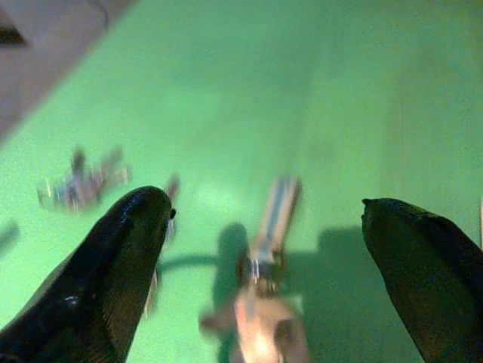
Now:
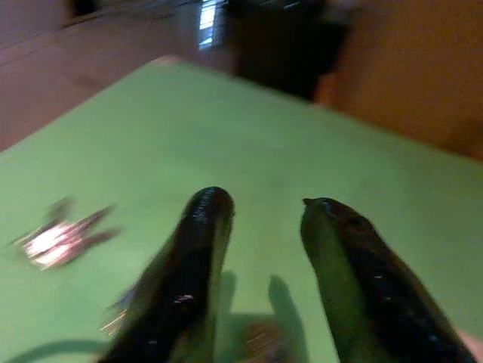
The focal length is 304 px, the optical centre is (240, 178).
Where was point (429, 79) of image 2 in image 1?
out of view
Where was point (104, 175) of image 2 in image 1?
[120, 118]
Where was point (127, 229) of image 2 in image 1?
[145, 164]
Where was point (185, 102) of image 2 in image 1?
[192, 18]
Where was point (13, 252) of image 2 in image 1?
[50, 203]
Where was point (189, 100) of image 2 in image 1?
[196, 15]
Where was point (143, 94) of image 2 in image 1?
[148, 24]
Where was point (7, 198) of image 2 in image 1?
[41, 159]
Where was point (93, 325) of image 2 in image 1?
hidden
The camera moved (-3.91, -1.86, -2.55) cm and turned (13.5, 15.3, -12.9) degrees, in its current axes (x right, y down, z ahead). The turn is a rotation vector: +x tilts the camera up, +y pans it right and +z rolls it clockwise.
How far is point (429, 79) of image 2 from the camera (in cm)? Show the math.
In image 1: out of view, so can't triangulate
Depth ≈ 36.6 cm
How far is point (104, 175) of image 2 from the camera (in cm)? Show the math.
In image 1: (120, 118)
Lens distortion: small
Without the rotation = (120, 118) rotated by (-13.5, -15.3, 12.9) degrees = (30, 149)
Shift in x = 30 - 104 = -74 px
Pixels from centre = 30 - 240 = -210 px
Depth = (focal length · move right - pixels from centre · move ahead) / shift = (304 · (-3.91) - (-210) · (-2.55)) / (-74) = (-1188.64 - 535.5) / (-74) = -1724.14 / (-74) = 23.3 cm
